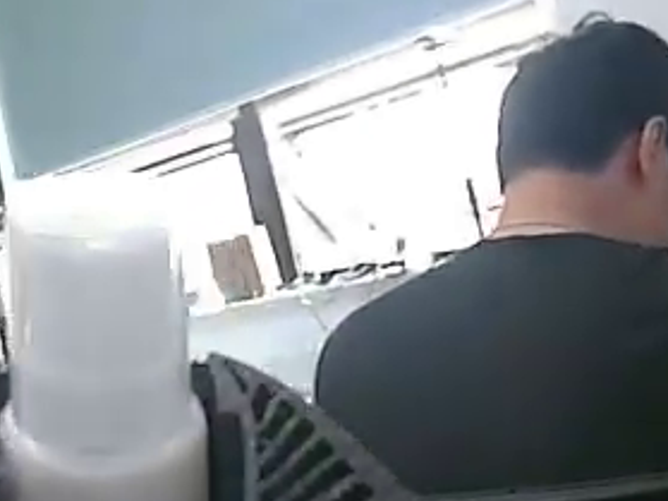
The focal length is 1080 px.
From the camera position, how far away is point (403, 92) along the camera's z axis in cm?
251.0

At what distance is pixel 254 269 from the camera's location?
2.772 m

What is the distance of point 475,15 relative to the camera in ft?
7.784

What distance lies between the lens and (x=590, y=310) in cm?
83.1

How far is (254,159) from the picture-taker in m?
2.731

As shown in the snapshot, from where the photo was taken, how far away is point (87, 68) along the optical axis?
298.2 cm

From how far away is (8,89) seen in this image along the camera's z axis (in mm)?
3167

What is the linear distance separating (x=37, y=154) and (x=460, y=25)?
4.533ft

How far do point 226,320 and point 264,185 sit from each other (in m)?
0.377

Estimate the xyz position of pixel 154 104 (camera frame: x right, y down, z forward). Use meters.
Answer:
(-0.479, -0.393, 2.868)

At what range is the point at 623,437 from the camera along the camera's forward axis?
2.591ft

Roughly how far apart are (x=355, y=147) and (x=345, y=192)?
0.113 meters

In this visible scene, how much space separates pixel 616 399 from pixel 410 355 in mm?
155

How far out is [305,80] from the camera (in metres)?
2.604

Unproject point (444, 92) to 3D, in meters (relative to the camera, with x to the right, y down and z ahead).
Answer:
(0.243, -0.352, 2.457)

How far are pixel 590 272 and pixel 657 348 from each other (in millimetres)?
78

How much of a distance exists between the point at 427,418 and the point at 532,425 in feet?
0.261

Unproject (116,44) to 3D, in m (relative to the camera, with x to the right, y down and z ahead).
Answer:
(-0.596, -0.569, 2.918)
